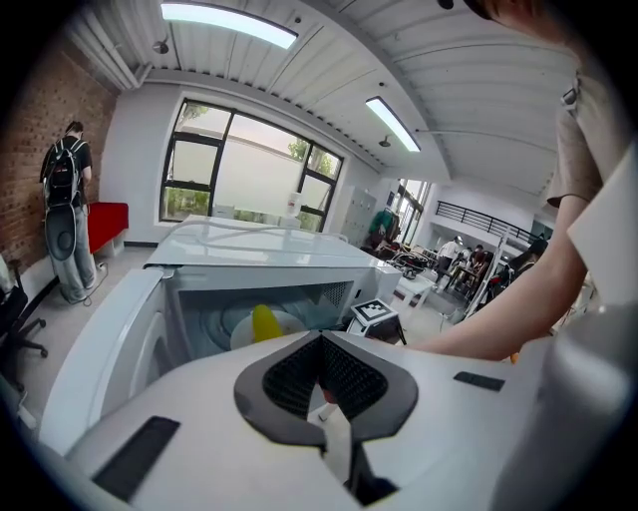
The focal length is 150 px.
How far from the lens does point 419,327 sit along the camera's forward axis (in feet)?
6.370

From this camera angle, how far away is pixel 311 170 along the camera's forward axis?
10.345 ft

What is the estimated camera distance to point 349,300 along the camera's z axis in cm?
30.7

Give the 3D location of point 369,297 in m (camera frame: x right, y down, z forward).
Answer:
(0.108, 0.085, 0.307)

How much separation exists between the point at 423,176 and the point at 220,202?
4.476 metres

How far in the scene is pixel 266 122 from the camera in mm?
2211

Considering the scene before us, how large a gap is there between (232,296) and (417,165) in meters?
4.235

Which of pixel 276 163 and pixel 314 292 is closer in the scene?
pixel 314 292

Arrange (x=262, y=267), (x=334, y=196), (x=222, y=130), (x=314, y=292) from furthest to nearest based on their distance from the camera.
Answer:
(x=334, y=196) → (x=222, y=130) → (x=314, y=292) → (x=262, y=267)

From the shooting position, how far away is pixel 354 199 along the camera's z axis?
10.616 feet

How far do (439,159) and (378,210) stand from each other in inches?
98.44

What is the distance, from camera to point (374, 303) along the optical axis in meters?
0.270

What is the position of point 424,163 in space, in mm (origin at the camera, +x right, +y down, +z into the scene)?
(2293, -2067, 2564)

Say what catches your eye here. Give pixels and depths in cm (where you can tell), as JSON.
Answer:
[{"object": "white plate", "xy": [239, 334], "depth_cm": 28.2}, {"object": "backpack", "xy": [63, 201]}, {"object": "corn", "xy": [263, 321], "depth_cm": 26.8}]

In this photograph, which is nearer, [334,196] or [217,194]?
[217,194]

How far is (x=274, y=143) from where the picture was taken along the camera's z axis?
98.51 inches

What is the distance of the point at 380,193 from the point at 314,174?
7.263 ft

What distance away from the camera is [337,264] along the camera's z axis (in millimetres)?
250
